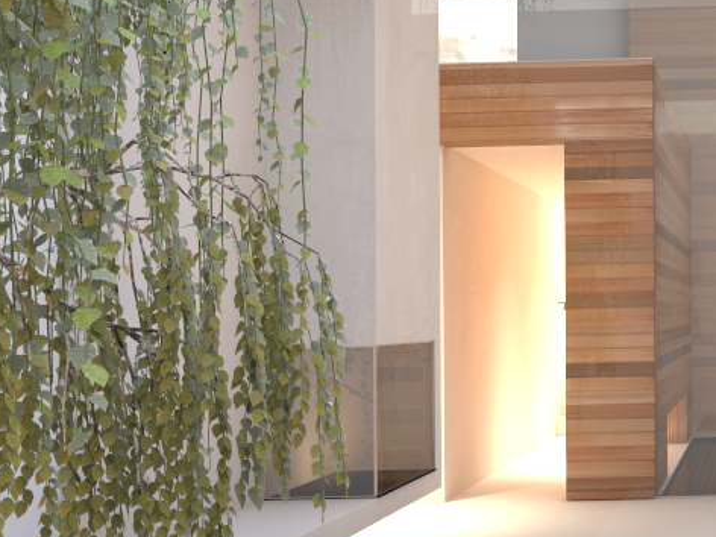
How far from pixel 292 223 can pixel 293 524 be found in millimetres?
922

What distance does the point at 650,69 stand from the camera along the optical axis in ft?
12.6

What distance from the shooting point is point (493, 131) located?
13.1ft

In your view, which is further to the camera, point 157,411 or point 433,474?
point 433,474

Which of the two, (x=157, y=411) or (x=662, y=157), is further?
(x=662, y=157)

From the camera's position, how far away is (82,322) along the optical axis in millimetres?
1525

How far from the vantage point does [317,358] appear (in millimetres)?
2103

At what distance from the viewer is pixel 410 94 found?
4061mm

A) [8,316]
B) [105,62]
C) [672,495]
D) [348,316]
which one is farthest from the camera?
[348,316]

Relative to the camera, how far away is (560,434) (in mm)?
3880

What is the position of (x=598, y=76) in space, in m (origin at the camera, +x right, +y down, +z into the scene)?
(0.70, -0.59, 3.89)

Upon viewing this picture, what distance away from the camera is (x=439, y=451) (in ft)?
13.1

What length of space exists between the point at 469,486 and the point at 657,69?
4.56ft

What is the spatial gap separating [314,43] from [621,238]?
1125 millimetres

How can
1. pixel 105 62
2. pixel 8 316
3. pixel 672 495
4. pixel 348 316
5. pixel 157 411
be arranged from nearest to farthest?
1. pixel 8 316
2. pixel 105 62
3. pixel 157 411
4. pixel 672 495
5. pixel 348 316

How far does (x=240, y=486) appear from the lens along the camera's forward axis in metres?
1.97

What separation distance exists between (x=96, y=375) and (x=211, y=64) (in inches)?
111

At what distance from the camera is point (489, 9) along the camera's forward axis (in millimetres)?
3995

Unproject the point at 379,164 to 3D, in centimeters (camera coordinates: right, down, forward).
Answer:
(7, -32, 408)

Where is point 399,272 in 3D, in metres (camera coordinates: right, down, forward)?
(0.13, 0.01, 4.05)

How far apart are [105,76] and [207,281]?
378mm

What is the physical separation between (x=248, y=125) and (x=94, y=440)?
2306mm

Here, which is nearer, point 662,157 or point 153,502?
point 153,502
